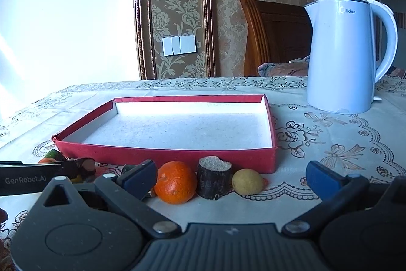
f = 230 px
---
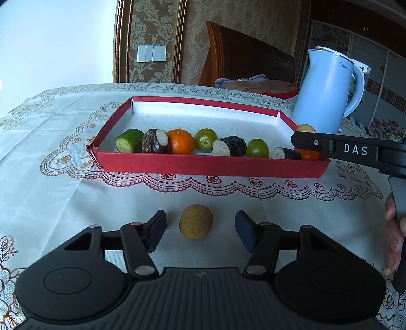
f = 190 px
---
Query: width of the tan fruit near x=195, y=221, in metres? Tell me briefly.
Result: Edge to edge, the tan fruit near x=195, y=221 spans 0.027 meters.
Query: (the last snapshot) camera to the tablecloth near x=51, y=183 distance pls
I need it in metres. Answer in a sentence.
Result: From the look of it, the tablecloth near x=51, y=183 is 0.176 meters from the camera.
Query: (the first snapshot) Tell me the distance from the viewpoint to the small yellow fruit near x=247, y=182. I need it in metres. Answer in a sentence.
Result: Measured from the camera, the small yellow fruit near x=247, y=182 is 0.210 meters away.
